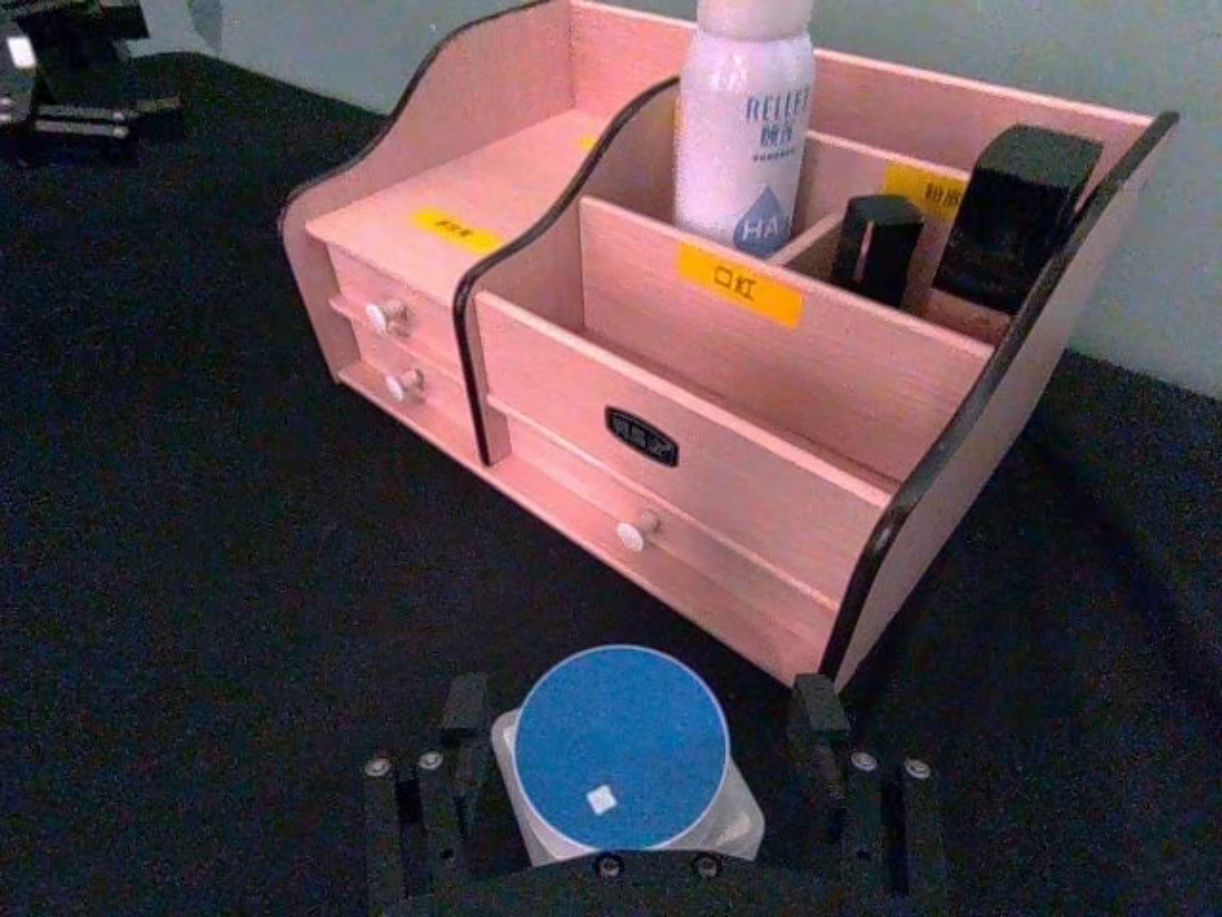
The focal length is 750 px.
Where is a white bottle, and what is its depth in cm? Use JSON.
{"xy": [749, 71], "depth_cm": 23.2}
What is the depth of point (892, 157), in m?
0.259
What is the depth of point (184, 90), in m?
0.698
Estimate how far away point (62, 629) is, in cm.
27.9
